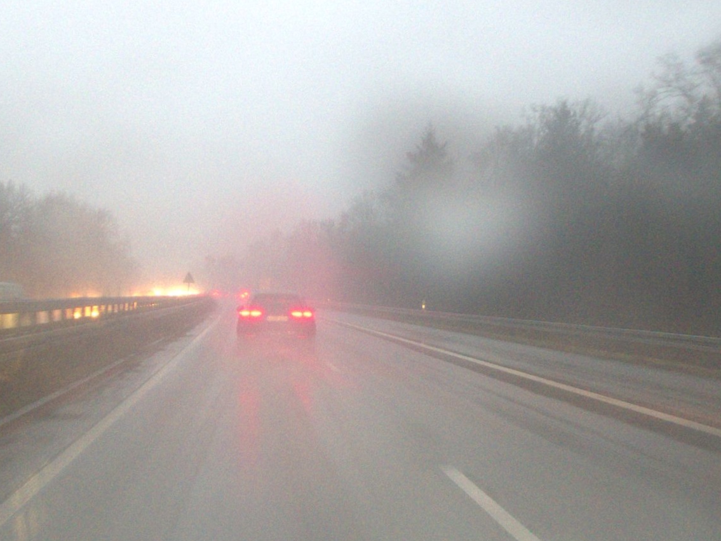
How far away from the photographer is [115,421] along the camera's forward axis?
12324mm

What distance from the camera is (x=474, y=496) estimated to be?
26.0 feet

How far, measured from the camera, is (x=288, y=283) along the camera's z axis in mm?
22640

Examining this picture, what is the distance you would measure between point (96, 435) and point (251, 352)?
1157 cm

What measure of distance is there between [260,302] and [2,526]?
1601 cm

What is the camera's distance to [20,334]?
16.9 meters

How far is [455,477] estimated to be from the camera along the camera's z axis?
8737mm

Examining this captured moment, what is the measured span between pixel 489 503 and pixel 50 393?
25.8ft

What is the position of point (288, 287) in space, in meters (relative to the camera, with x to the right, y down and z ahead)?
(-1.59, 0.35, 22.56)

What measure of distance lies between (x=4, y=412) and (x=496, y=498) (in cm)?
596

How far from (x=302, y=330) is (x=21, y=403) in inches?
412

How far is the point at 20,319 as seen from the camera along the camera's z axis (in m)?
17.1

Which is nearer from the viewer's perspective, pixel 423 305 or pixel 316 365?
pixel 316 365

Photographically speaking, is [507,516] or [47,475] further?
[47,475]

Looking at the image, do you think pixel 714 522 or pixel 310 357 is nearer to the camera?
pixel 714 522

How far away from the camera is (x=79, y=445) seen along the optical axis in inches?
405

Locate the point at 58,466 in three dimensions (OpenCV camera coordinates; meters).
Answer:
(-2.71, 1.68, 9.03)

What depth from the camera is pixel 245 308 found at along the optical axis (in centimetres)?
2265

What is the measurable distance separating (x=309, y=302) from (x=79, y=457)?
1348cm

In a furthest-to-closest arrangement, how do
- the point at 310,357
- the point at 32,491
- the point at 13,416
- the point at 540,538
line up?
the point at 310,357
the point at 13,416
the point at 32,491
the point at 540,538

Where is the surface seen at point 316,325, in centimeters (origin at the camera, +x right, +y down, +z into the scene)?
(-98, 116, 2270)

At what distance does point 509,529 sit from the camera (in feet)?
22.8

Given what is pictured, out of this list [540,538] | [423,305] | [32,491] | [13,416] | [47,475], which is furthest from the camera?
[423,305]
